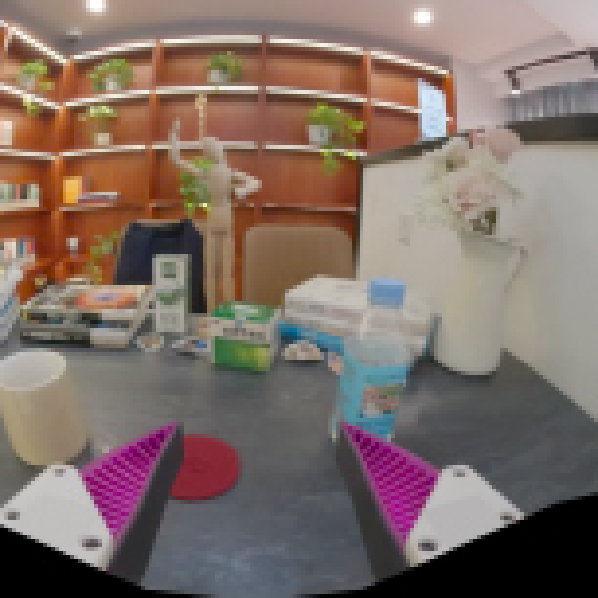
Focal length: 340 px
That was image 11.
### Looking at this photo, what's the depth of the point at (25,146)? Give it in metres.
I'd estimate 1.69 meters.

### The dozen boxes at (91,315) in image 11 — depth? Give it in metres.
I'd say 0.49 meters.

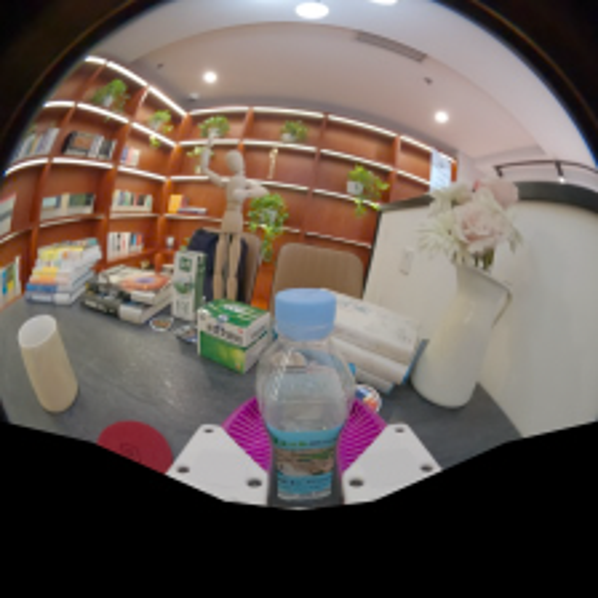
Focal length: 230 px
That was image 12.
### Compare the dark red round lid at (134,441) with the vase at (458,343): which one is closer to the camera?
The nearer one is the dark red round lid.

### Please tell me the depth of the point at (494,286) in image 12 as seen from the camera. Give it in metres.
It's about 0.23 meters away.

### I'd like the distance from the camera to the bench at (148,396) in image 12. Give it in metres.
Roughly 0.22 meters from the viewpoint.

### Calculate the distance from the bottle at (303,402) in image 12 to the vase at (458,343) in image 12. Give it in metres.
Looks like 0.29 meters.

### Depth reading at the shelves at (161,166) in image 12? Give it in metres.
It's roughly 1.99 meters from the lens.

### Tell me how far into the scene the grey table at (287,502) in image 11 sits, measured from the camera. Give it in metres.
0.25 meters or so.

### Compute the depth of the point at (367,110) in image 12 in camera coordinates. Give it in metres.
1.68 meters or so.

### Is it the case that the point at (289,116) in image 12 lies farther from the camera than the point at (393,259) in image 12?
yes

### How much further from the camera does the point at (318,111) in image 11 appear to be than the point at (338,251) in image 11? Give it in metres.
by 0.80 meters

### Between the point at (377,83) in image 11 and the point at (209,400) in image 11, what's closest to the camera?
The point at (209,400) in image 11 is the nearer one.

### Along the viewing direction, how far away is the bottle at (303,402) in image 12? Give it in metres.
Roughly 0.09 meters.

